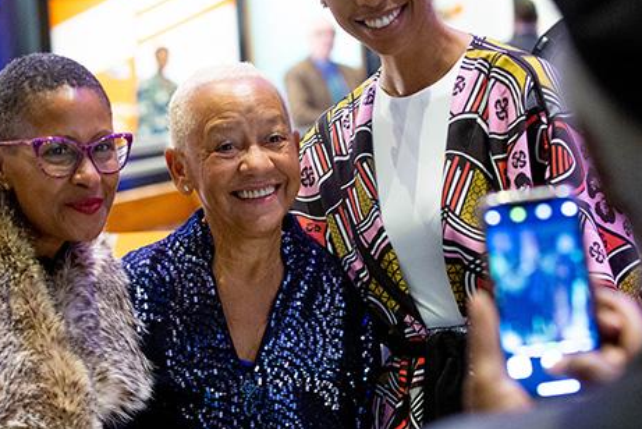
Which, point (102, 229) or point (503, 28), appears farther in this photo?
point (503, 28)

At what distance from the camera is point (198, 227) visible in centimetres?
239

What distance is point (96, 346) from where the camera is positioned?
7.30ft

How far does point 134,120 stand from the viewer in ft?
30.7

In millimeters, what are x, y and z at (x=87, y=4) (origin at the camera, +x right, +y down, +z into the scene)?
(-1755, -1572, 9798)

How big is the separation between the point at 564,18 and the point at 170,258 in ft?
5.49

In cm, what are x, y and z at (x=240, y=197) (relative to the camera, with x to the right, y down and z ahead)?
(-14, -3, 228)

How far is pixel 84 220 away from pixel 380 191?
1.77 feet

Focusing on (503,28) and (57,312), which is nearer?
(57,312)

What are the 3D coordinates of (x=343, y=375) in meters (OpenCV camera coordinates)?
(0.04, 0.28, 2.29)

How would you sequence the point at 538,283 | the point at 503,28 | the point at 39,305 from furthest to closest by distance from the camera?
the point at 503,28 → the point at 39,305 → the point at 538,283

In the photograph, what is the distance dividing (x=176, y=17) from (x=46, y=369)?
25.0ft

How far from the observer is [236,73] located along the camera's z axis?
2331 millimetres

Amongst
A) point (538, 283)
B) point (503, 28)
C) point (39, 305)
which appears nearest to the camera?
point (538, 283)

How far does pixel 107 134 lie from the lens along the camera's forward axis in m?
2.24

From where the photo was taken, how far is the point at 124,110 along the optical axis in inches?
368

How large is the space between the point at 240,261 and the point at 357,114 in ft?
1.23

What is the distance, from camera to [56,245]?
229 cm

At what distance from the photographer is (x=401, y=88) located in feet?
7.96

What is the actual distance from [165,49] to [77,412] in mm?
7485

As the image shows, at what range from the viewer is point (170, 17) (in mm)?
9542

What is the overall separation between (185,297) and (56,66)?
47 cm
